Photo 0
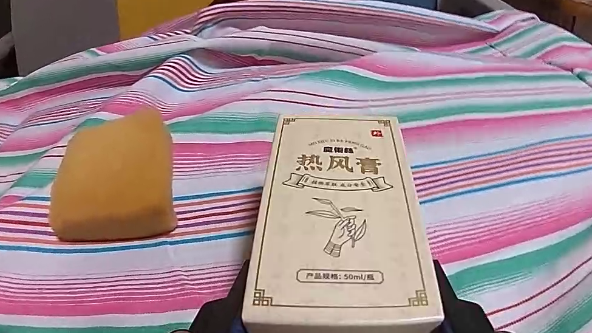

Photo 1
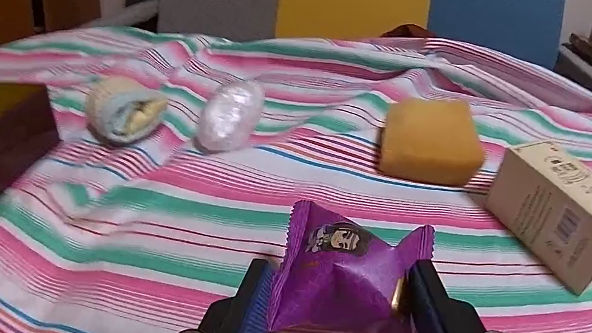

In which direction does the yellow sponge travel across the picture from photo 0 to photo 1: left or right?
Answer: right
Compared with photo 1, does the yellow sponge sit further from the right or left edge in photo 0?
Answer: right
